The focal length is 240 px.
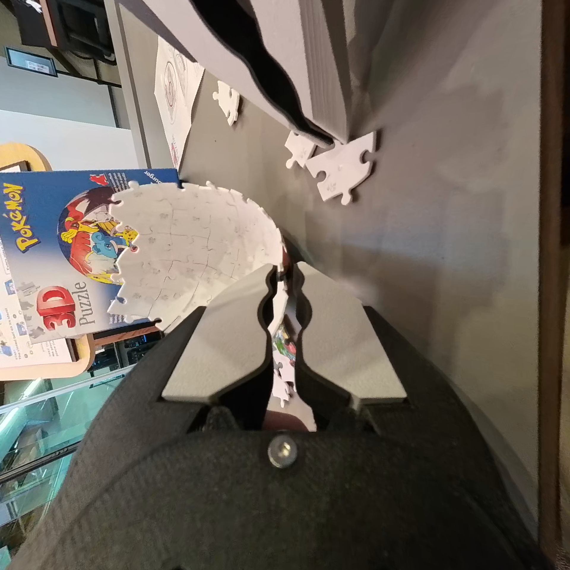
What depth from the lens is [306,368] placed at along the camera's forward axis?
70 mm

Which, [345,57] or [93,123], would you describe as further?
[93,123]

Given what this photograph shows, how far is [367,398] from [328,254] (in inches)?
3.55

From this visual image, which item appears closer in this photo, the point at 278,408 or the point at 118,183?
the point at 278,408

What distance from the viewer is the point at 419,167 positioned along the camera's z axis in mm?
92

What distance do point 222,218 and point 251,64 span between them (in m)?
0.090

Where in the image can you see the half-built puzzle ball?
(197, 253)

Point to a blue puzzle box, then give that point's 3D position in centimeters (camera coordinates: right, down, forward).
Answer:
(61, 253), at (-26.0, -3.7, 27.8)

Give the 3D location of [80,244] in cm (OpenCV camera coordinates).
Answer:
(-24.3, -4.8, 28.4)

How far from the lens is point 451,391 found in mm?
64

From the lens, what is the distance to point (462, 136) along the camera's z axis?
0.080m

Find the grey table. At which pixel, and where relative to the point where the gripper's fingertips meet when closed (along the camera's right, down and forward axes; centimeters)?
(432, 277), offset (5.9, 0.7, -4.7)

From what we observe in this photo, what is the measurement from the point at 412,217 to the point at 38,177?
37.8 centimetres

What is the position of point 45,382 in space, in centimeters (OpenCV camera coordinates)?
(-408.0, 166.5, 407.0)

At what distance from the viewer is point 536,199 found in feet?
0.225

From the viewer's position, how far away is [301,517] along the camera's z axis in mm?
41

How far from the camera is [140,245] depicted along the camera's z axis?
16.6 centimetres

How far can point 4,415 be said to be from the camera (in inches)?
137.32

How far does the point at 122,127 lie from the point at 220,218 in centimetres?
562.6

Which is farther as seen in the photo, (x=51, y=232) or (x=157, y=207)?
(x=51, y=232)
